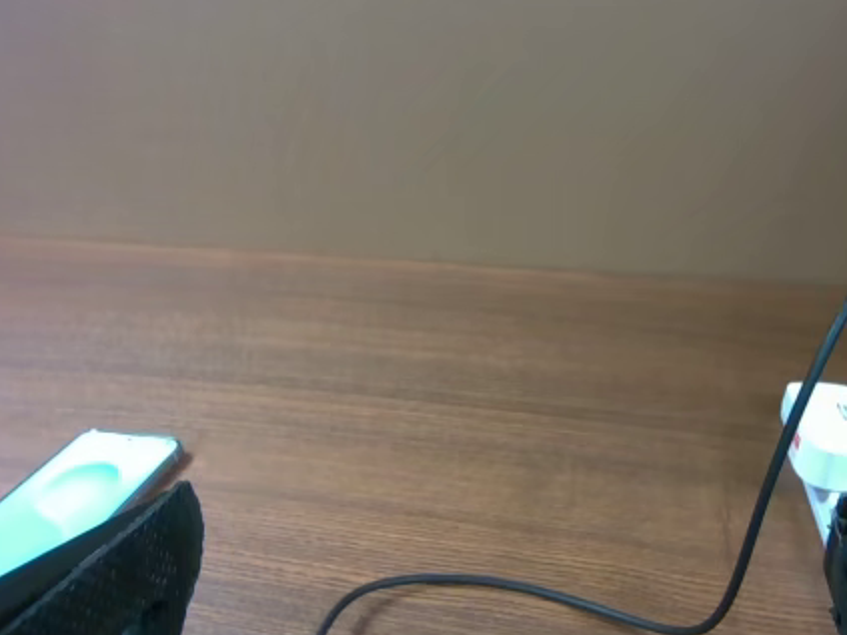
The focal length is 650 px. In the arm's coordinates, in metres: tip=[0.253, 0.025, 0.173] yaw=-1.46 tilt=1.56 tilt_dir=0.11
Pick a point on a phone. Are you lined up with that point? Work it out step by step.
Phone: at (111, 465)
Where the gripper would land if lowered vertically: below the image
Gap right in the image ≈ -0.231 m
Gap up in the image ≈ 0.215 m
Image right, in the arm's axes = (cos(yaw), sin(yaw)) = (cos(-1.46), sin(-1.46)) = (0.111, -0.994)
Image up, in the arm's axes = (-sin(yaw), cos(yaw)) = (0.994, 0.111)
Move = gap right × image right + gap up × image up = -0.231 × (0.111, -0.994) + 0.215 × (0.994, 0.111) = (0.188, 0.253) m
Target = tip + move = (0.253, 0.025) + (0.188, 0.253) = (0.441, 0.278) m
Length of the move = √(0.188² + 0.253²) = 0.315 m
Lined up (within 0.02 m)? 0.315 ≥ 0.02, so no
